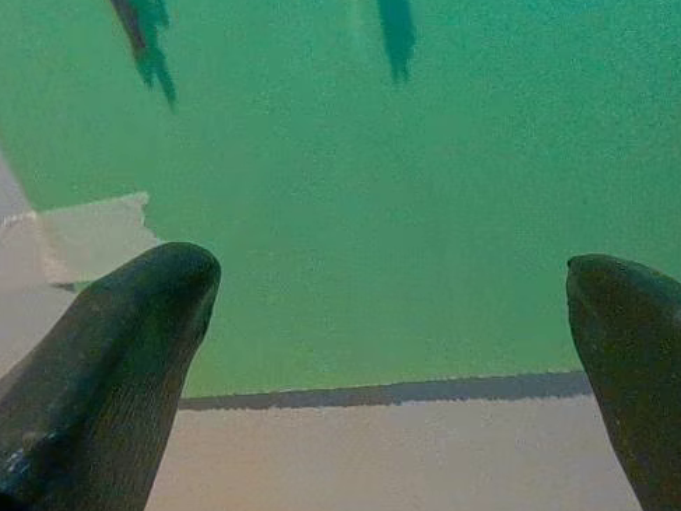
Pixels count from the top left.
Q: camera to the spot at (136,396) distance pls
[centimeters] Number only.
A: 7.1
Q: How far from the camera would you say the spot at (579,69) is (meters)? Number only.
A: 0.223
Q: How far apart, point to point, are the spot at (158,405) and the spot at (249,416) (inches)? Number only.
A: 12.6
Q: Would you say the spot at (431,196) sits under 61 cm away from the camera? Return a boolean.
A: true
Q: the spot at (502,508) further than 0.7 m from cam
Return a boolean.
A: false
